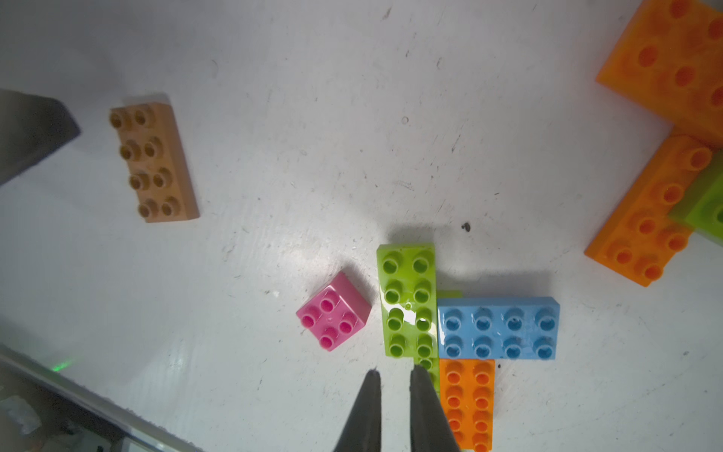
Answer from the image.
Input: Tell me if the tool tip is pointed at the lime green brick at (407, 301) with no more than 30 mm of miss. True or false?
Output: true
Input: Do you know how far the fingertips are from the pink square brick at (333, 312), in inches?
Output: Approximately 2.4 in.
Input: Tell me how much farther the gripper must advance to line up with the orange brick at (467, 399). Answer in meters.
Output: Looks like 0.037 m.
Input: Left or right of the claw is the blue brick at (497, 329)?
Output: Right, no doubt.
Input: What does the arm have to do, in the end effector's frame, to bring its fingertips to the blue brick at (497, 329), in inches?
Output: Move the gripper 2.6 in right, 0.8 in down and 1.7 in forward.
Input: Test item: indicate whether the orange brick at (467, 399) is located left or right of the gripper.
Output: I'm going with right.
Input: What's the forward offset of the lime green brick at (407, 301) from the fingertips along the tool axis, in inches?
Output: Around 2.0 in forward.
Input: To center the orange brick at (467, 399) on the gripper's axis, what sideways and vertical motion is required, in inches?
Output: Move 2.2 in right and 2.8 in down.
